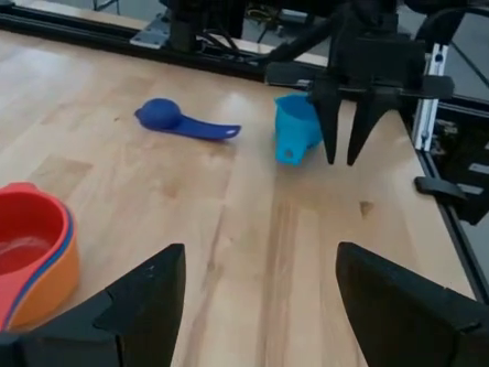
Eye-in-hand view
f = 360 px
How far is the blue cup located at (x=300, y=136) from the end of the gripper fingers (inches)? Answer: 11.8 in
